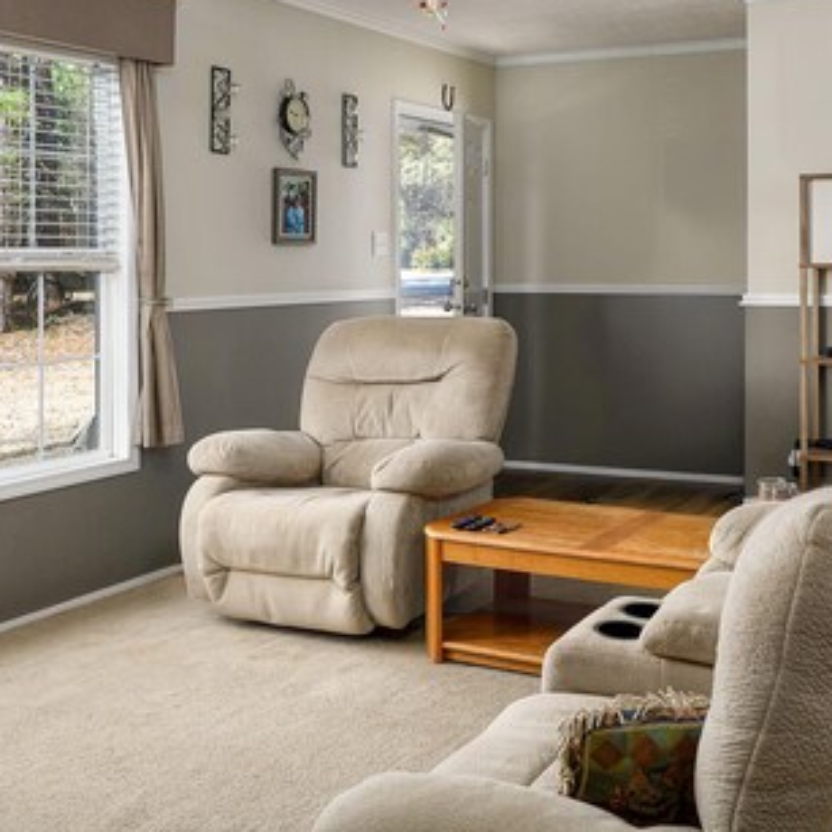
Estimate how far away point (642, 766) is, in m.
1.53
